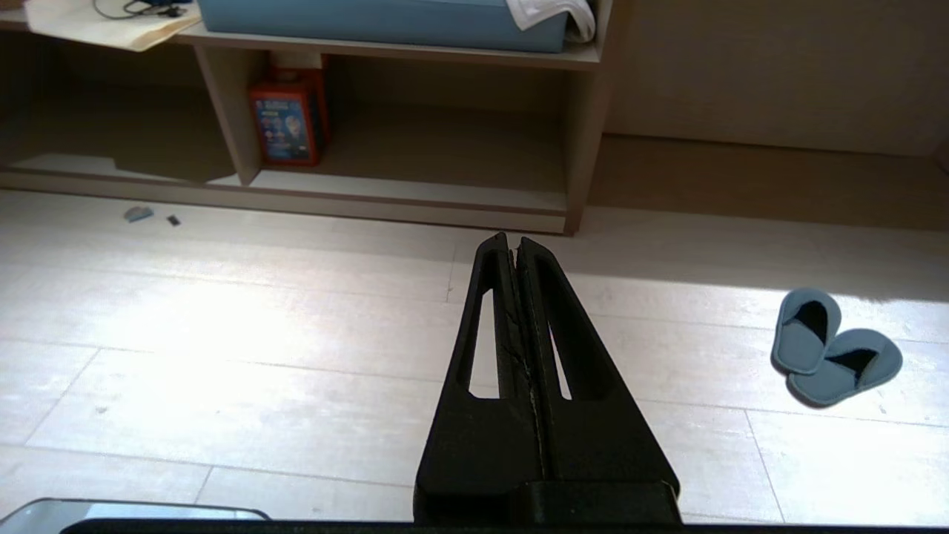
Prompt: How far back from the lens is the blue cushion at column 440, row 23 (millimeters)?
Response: 900

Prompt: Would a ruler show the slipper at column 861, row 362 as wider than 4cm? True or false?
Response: true

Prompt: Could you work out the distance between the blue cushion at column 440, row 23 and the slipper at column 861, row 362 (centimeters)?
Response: 103.0

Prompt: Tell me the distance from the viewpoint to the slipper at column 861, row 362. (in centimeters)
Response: 91.5

